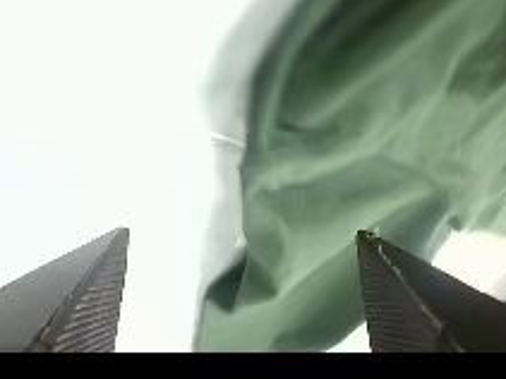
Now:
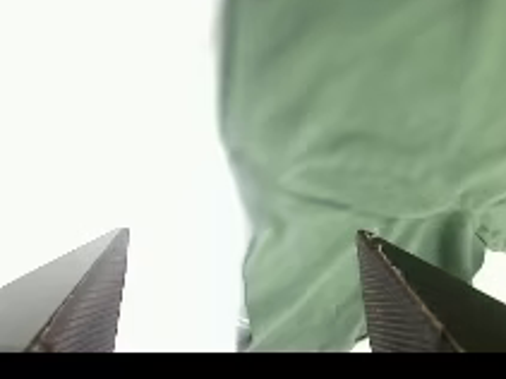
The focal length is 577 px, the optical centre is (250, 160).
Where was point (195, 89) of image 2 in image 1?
[201, 73]
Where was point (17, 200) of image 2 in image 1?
out of view
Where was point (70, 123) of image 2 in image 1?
[43, 103]
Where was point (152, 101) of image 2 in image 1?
[150, 83]
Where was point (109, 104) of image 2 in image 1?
[97, 81]
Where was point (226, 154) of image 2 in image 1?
[216, 157]
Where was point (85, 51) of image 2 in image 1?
[83, 4]
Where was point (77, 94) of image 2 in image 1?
[61, 64]
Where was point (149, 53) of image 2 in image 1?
[161, 19]
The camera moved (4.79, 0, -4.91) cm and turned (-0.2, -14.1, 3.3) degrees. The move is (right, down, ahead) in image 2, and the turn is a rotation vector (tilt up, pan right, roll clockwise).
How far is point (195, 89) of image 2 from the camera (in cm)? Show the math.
In image 1: (201, 73)
Lens distortion: small
Corrected for the turn = (201, 73) rotated by (0.2, 14.1, -3.3) degrees = (339, 69)
Parallax in x = 339 - 195 = 144 px
Pixels from centre = 339 - 250 = 89 px
Depth = (focal length * move right - pixels from centre * move ahead) / parallax = (577 * 4.79 - 89 * (-4.91)) / 144 = (2763.83 - (-436.99)) / 144 = 3200.82 / 144 = 22.2 cm
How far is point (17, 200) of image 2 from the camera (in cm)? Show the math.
In image 1: out of view, so can't triangulate
Depth ~ 21.5 cm
